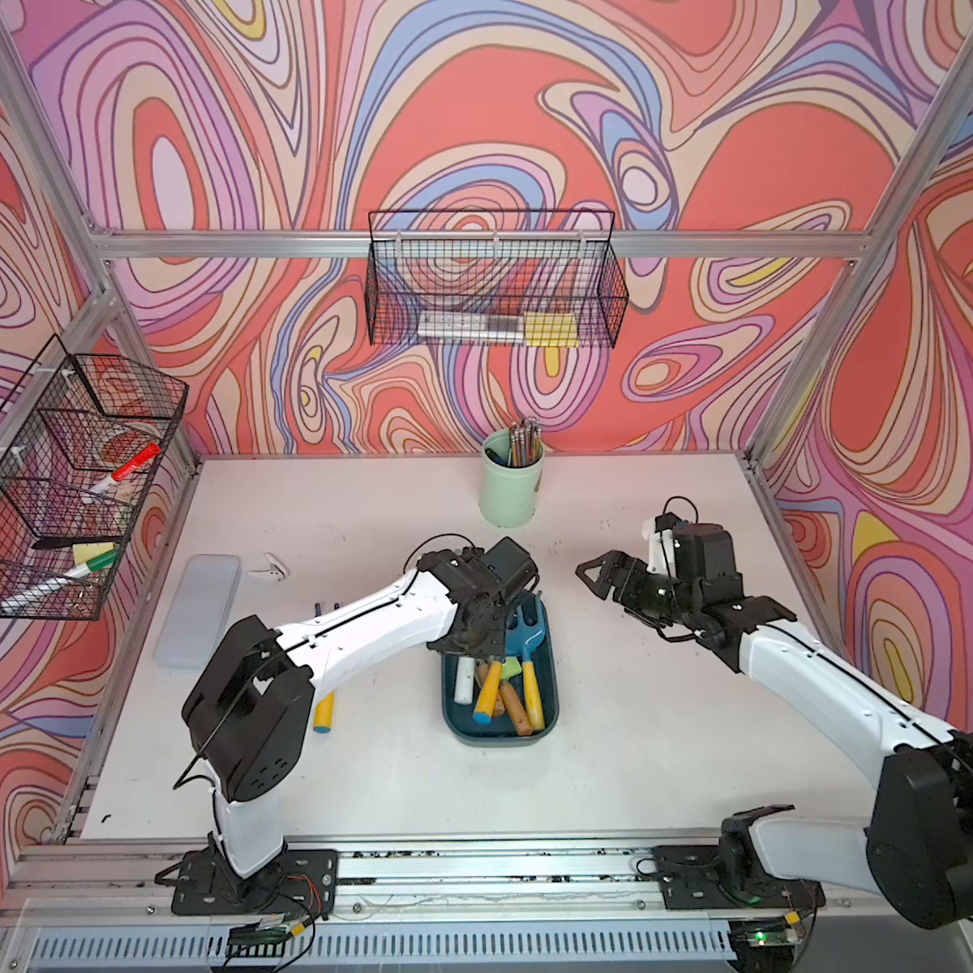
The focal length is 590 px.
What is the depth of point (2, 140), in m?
0.756
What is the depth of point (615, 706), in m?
0.896
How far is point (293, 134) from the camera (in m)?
0.825
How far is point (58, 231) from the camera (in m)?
0.862
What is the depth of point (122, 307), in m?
0.977
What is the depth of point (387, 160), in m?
0.849
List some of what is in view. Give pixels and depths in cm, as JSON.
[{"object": "black wire side basket", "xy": [32, 525], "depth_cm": 75.3}, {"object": "green circuit board", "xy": [267, 936], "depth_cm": 71.7}, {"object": "mint green pen cup", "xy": [512, 460], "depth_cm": 106.0}, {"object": "pens in cup", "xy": [524, 443], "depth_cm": 102.9}, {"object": "aluminium frame post", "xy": [824, 346], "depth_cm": 104.9}, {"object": "aluminium front rail", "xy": [502, 908], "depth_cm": 73.7}]
